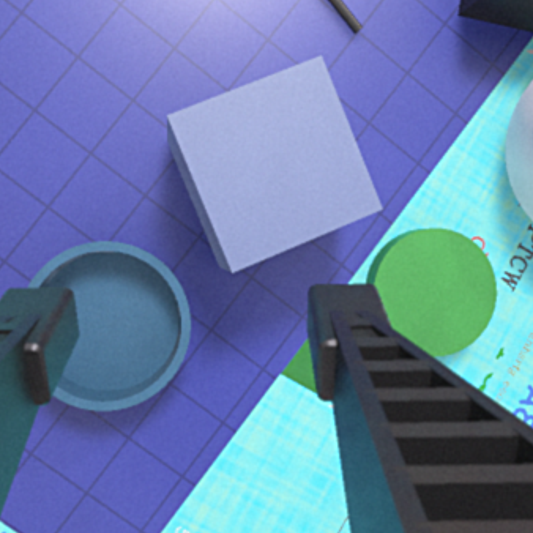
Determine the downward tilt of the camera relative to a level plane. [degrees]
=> 81
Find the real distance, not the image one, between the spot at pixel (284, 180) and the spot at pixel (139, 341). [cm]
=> 9.2
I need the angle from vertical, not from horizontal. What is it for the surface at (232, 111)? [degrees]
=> 90
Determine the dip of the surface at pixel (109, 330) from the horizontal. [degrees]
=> 0
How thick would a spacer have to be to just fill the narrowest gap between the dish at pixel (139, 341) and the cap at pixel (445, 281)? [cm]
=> 7.4
